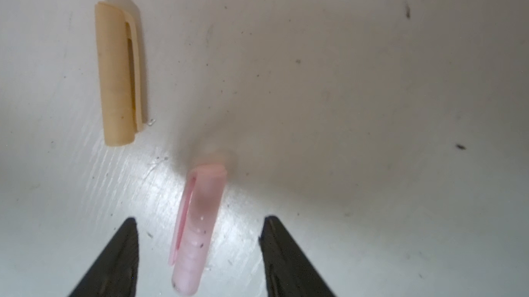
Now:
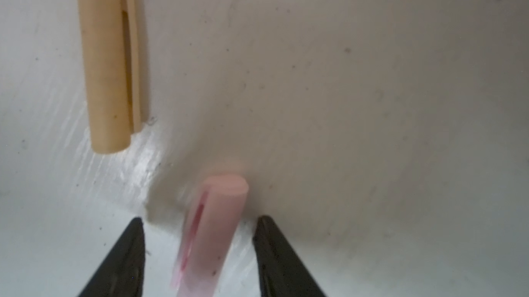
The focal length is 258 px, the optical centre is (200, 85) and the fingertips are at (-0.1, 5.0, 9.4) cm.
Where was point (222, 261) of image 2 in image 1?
[209, 236]
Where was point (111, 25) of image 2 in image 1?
[119, 49]
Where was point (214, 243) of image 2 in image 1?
[201, 220]
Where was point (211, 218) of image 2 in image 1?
[198, 200]
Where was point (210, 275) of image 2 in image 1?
[198, 247]
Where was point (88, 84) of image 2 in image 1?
[102, 94]
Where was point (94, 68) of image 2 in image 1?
[106, 81]
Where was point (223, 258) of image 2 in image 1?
[209, 232]
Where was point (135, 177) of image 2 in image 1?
[139, 169]
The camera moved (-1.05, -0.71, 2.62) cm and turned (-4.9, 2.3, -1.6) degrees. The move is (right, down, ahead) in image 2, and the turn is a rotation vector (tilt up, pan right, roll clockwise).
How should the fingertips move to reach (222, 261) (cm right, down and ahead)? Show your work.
In image 1: (209, 236)
Lens distortion: small
With the camera's turn undone = (209, 236) rotated by (4.9, -2.3, 1.6) degrees = (195, 208)
Parallax in y = 208 - 261 = -53 px
Pixels from centre = 208 - 85 = 123 px
Depth = (focal length * move down - pixels from centre * move ahead) / parallax = (258 * (-0.71) - 123 * 2.62) / (-53) = (-183.18 - 322.26) / (-53) = -505.44 / (-53) = 9.5 cm
Right of the camera: about 0.8 cm
Down from the camera: about 6.1 cm
From the fingertips = (right, down, depth) - fingertips = (0.8, 6.1, 9.5) - (-0.1, 5.0, 9.4) = (0.9, 1.1, 0.1) cm
Is that point where the fingertips would close? maybe
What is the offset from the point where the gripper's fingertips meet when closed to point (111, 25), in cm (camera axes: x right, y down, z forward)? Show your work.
In image 1: (119, 49)
Lens distortion: small
With the camera's turn undone = (119, 49) rotated by (4.9, -2.3, 1.6) degrees = (107, 23)
Parallax in x = 107 - 111 = -4 px, too small to triangulate
Depth by eye: about 8.0 cm
Right of the camera: about -2.8 cm
Down from the camera: about -1.7 cm
From the fingertips = (right, down, depth) - fingertips = (-2.8, -1.7, 8.0) - (-0.1, 5.0, 9.4) = (-2.7, -6.7, -1.4) cm
Is that point where the fingertips would close? no
